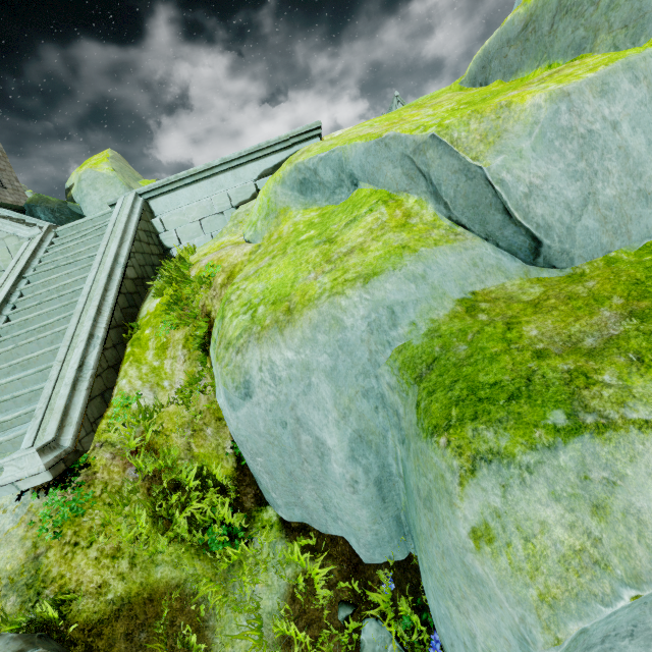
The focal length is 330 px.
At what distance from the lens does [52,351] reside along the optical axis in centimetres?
566

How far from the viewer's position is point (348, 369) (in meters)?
3.41

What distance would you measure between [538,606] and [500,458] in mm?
779

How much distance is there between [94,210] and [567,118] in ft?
62.5

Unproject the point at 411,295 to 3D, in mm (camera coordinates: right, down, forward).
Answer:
(866, -306, 3318)

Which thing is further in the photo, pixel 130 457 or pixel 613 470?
pixel 130 457

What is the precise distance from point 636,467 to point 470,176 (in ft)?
9.21

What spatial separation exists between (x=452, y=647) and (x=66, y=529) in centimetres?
421

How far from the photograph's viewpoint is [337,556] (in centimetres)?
384

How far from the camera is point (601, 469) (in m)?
2.06

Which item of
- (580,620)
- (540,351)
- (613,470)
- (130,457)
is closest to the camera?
(580,620)

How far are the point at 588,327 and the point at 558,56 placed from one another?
426cm

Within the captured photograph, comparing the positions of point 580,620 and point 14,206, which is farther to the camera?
point 14,206

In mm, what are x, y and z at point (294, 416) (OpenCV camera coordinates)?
(-337, 977, 3531)

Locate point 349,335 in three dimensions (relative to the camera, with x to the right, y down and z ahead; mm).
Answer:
(245, 99, 3338)

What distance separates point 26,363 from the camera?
5699 millimetres

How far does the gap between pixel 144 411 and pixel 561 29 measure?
789 centimetres

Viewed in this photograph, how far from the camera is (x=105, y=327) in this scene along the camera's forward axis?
575 centimetres

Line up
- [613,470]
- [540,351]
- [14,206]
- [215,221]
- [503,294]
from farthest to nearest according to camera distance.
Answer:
1. [14,206]
2. [215,221]
3. [503,294]
4. [540,351]
5. [613,470]

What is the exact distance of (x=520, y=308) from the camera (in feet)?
9.96

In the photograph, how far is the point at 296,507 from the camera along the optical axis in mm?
4047

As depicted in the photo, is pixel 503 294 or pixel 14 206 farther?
pixel 14 206

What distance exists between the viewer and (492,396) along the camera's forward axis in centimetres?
247
